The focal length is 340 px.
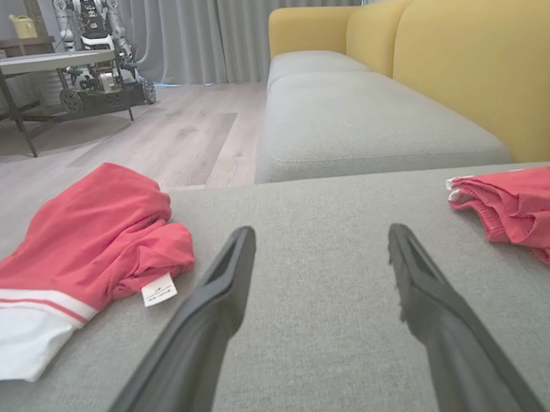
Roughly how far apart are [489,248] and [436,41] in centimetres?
107.3

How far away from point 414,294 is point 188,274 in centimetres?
27.8

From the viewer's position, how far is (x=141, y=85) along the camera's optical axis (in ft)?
9.556

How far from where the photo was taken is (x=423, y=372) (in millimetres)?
216

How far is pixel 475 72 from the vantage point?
86.2 centimetres

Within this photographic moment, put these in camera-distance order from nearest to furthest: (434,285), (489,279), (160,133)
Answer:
(434,285), (489,279), (160,133)

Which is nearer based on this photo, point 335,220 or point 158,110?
point 335,220

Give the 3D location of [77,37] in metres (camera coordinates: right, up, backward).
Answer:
(-1.444, 1.244, -2.637)

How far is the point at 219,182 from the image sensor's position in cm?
143.2

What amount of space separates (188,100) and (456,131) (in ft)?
8.815

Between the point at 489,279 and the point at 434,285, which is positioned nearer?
the point at 434,285

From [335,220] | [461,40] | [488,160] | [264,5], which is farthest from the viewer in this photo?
[264,5]

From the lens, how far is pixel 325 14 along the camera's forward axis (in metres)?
2.640

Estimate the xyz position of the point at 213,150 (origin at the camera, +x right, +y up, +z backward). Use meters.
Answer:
(-0.314, 0.292, -1.816)

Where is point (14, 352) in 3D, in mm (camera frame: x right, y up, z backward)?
(-191, -108, -266)

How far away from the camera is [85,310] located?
28.9 centimetres

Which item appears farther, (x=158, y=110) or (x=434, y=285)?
(x=158, y=110)

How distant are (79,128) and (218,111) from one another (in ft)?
3.010

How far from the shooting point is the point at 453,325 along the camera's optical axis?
66 mm

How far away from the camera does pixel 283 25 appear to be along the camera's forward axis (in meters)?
2.721

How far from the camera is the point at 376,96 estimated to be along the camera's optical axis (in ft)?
3.273

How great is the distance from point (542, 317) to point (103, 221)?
0.404 metres

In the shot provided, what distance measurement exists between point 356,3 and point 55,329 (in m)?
3.924
